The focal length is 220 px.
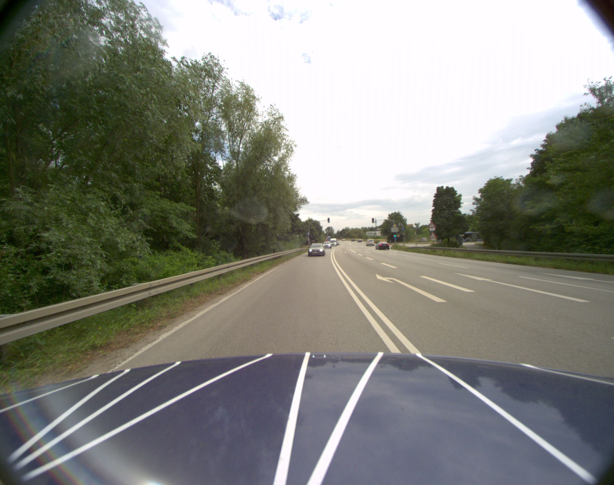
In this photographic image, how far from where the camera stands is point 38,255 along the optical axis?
15.5 ft

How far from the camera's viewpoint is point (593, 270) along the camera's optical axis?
965 centimetres

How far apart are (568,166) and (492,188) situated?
87.0 feet

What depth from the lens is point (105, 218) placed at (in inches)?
266

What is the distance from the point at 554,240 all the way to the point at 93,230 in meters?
33.9

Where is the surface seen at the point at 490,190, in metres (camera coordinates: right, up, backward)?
(28.11, 8.29, -33.20)

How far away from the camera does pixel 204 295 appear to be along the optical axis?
250 inches

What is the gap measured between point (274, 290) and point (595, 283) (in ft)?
38.6

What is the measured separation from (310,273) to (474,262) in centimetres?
1286

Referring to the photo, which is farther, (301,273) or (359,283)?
(301,273)

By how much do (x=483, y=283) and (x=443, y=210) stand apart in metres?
34.8

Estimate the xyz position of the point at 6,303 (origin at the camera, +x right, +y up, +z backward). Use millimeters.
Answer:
(-5738, -1119, -4094)

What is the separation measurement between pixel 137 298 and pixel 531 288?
446 inches

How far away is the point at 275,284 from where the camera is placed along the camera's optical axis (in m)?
8.71

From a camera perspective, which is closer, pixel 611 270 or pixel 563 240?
pixel 611 270

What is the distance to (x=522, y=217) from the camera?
2417 cm

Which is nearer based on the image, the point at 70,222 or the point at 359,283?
the point at 70,222

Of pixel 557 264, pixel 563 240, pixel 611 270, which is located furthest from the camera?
pixel 563 240

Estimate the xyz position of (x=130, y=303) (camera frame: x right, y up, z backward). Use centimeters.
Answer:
(-341, -112, -413)

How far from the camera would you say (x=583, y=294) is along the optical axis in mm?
6315

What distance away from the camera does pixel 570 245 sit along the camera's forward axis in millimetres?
18799

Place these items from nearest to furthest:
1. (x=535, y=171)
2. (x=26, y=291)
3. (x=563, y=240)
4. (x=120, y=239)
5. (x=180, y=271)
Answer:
(x=26, y=291) < (x=120, y=239) < (x=180, y=271) < (x=563, y=240) < (x=535, y=171)

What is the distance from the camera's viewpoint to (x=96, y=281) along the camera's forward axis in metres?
5.69
